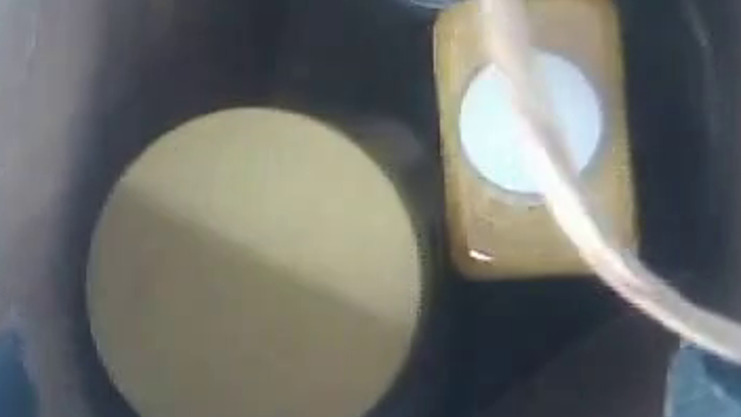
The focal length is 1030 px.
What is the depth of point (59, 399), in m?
0.26
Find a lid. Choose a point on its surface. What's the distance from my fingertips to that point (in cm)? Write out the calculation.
Where the fingertips would meet: at (354, 410), depth ≈ 12.0 cm
Lid: at (255, 270), depth ≈ 27.0 cm
Ahead = object depth - fingertip depth = 27.0 - 12.0 = 15.0 cm
Right of the fingertips ≈ -2.4 cm
Down from the fingertips ≈ 0.4 cm
Total distance = √(ahead² + right² + down²) = √(15.0² + (-2.4)² + 0.4²) = 15.2 cm
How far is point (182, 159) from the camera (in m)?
0.28
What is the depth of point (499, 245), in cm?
28.1
